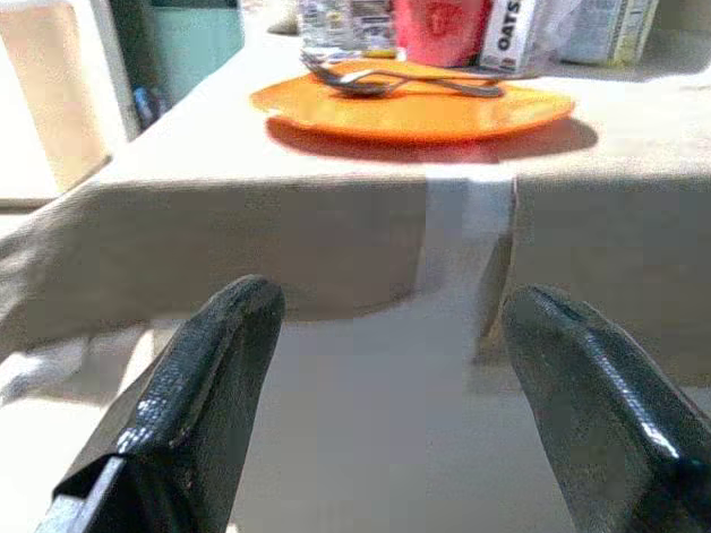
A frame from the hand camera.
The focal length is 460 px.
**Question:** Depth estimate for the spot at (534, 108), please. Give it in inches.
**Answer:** About 12.4in.

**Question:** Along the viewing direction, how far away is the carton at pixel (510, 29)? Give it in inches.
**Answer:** About 19.0in from the camera.

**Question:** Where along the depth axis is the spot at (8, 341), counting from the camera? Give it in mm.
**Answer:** 261mm from the camera.

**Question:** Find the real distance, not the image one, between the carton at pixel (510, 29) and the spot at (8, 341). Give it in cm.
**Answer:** Around 51.9cm.

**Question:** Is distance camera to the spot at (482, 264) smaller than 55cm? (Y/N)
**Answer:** Y

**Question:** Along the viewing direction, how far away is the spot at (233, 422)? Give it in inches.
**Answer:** 2.9in from the camera.

